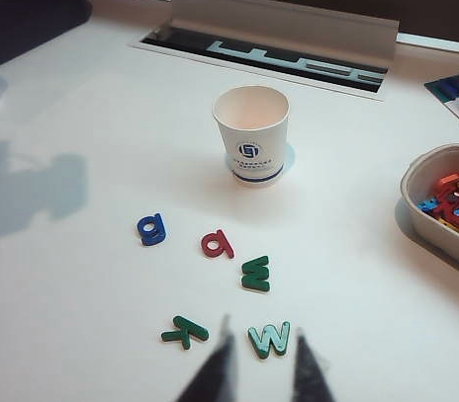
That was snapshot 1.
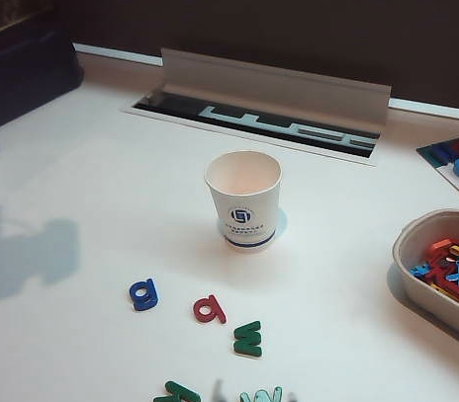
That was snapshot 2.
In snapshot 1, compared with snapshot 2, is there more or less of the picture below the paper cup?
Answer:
More.
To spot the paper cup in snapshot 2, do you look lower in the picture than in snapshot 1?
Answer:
Yes.
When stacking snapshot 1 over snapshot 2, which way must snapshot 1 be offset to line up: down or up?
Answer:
Down.
